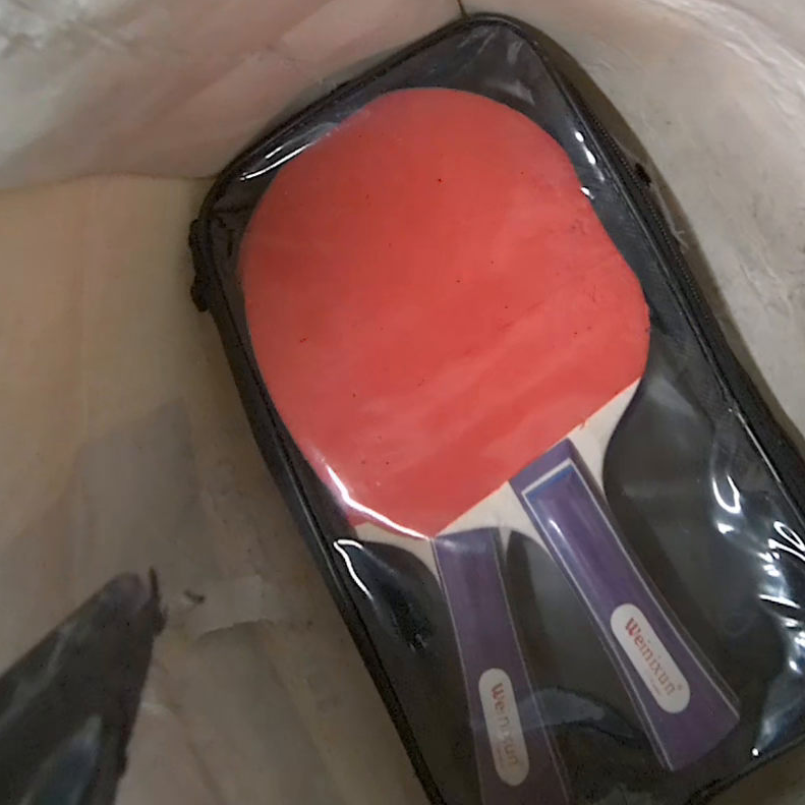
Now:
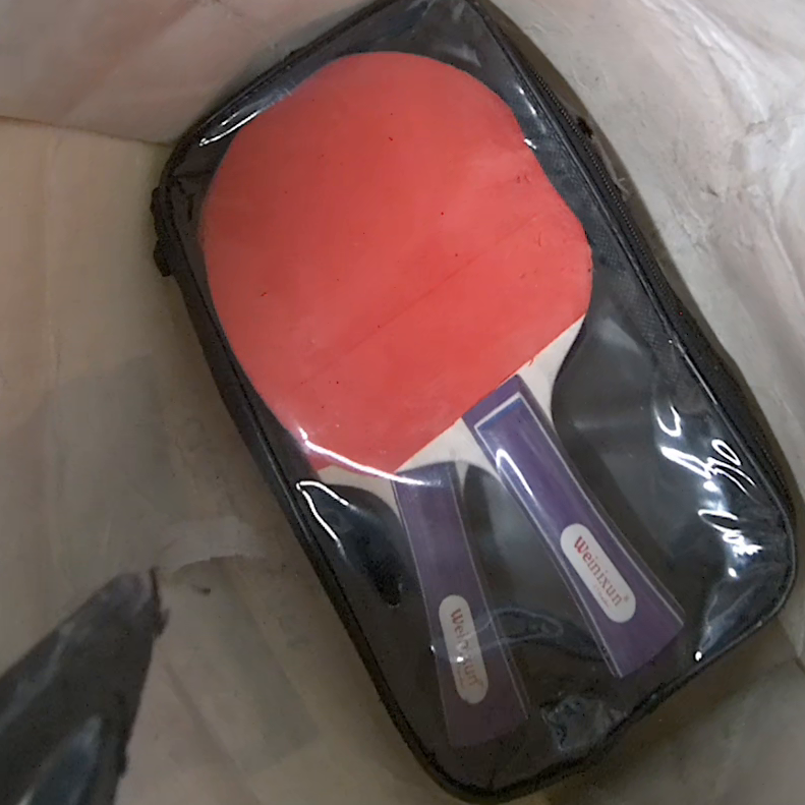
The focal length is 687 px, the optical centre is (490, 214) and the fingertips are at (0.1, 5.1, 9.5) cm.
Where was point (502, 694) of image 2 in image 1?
[543, 778]
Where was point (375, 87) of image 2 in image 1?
[424, 124]
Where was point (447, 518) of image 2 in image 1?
[489, 586]
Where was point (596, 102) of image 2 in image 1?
[662, 147]
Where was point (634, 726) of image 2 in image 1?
out of view
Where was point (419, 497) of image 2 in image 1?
[461, 562]
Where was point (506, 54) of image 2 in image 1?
[564, 95]
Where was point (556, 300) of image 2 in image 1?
[611, 359]
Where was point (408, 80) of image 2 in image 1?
[460, 119]
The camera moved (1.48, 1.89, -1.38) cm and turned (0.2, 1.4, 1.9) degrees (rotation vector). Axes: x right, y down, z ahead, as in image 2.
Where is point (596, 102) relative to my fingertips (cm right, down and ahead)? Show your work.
In image 1: (662, 147)
Lens distortion: small, but non-square pixels can throw off triangulation
Estimated depth ~ 29.4 cm
Right of the camera ~ 4.6 cm
Down from the camera ~ -4.5 cm
Offset = (right, down, depth) - fingertips = (4.6, -4.5, 29.4) - (0.1, 5.1, 9.5) = (4.5, -9.6, 19.9) cm
If I closed now, would that point be between the fingertips? no
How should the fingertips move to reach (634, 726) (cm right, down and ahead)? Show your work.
In image 1: out of view, so can't triangulate
Estimated depth ~ 24.9 cm
Right of the camera ~ 5.3 cm
Down from the camera ~ 17.4 cm
Offset = (right, down, depth) - fingertips = (5.3, 17.4, 24.9) - (0.1, 5.1, 9.5) = (5.2, 12.3, 15.4) cm
If I closed now, would that point be between the fingertips? no
